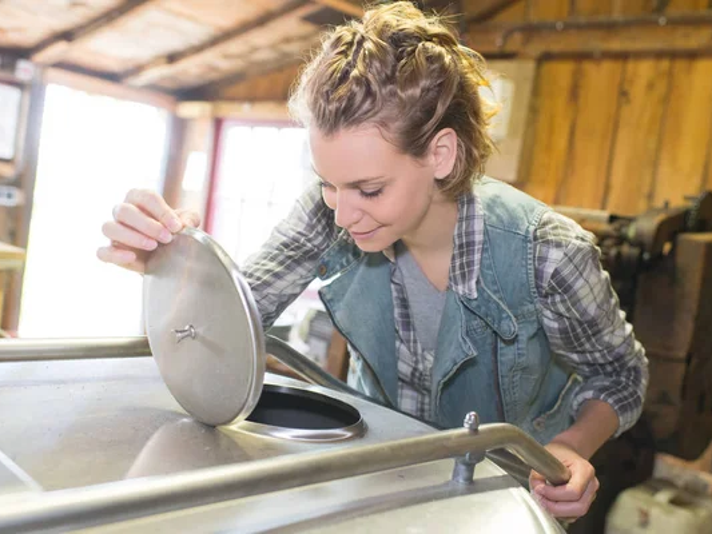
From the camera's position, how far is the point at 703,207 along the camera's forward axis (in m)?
2.19

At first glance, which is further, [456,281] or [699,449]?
[699,449]

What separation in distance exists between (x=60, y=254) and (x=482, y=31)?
151 inches

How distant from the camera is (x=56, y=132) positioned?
541 cm

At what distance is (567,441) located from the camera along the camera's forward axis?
1.09 meters

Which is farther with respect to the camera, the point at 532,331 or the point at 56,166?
the point at 56,166

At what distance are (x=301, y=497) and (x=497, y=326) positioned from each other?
0.60 m

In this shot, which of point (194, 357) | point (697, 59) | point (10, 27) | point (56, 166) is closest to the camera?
point (194, 357)

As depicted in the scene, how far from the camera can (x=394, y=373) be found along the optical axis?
131 centimetres

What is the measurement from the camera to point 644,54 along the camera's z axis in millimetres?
3329

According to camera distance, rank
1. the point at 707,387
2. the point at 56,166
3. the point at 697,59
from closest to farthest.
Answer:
the point at 707,387 → the point at 697,59 → the point at 56,166

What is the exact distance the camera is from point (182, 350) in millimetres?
834

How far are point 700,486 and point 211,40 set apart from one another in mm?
3452

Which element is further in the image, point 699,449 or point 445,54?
point 699,449

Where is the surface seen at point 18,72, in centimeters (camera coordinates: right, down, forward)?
(-205, -118, 443)

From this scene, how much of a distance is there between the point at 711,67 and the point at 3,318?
3.94 meters

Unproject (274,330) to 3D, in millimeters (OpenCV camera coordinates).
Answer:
(-297, 231, 2648)

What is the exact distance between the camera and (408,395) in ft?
4.35

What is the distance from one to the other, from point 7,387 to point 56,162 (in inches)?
205

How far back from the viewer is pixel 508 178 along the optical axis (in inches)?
144

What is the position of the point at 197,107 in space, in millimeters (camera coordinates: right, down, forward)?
(-1158, -1163, 5306)

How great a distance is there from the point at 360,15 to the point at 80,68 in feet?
6.86

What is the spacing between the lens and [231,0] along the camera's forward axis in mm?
3715
